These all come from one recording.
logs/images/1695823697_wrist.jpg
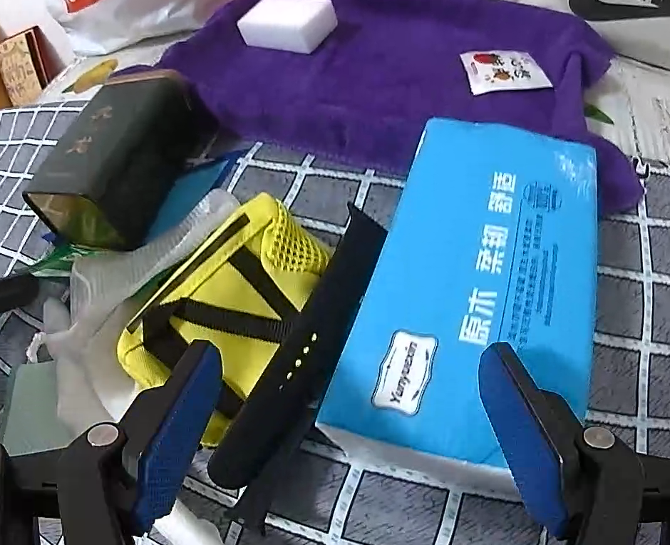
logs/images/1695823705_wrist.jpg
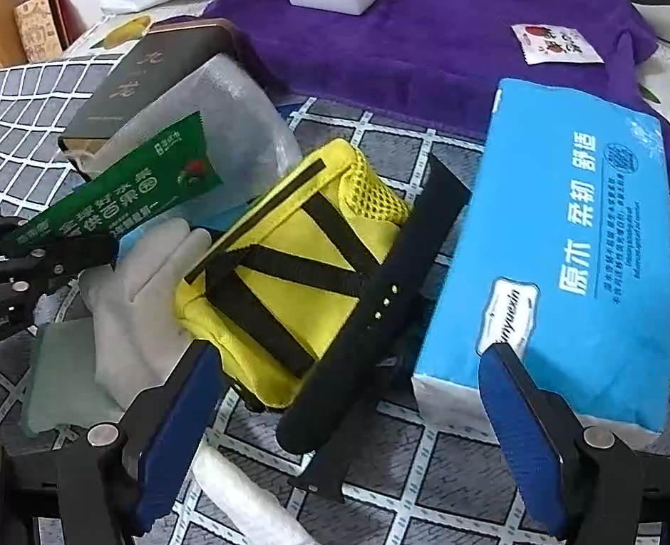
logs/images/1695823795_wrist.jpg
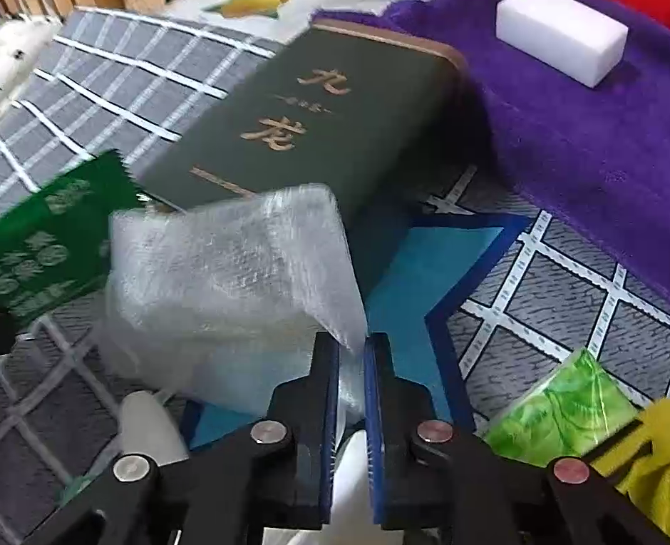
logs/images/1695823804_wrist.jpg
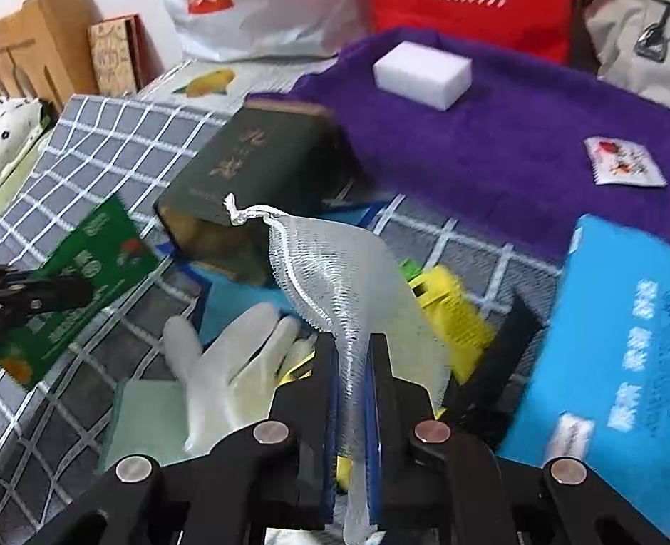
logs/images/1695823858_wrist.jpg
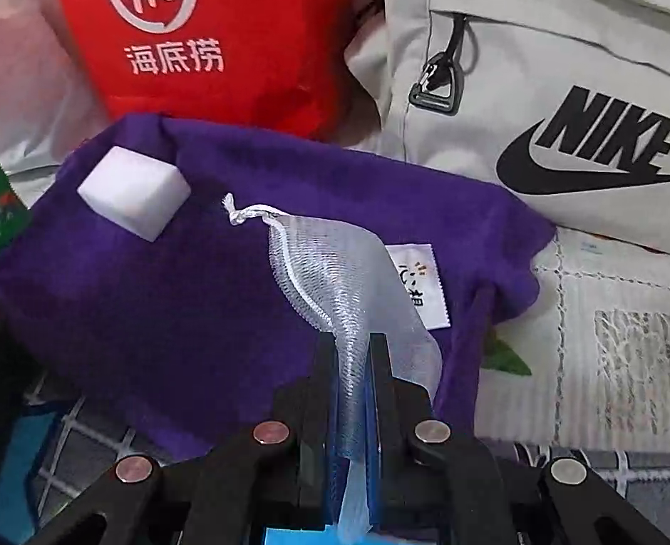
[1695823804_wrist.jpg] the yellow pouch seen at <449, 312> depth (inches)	7.9
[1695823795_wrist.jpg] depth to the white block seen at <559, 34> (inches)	8.5
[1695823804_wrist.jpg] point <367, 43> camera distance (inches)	16.0
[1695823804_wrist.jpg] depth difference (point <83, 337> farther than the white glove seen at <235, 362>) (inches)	1.9
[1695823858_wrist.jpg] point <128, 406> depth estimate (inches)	7.5
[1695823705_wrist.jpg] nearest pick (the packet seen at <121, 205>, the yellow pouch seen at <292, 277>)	yellow pouch
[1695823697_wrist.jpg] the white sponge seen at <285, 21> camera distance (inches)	13.3
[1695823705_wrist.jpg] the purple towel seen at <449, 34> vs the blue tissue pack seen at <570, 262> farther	purple towel
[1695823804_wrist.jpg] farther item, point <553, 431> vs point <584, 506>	point <553, 431>
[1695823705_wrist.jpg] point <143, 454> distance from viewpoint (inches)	2.8
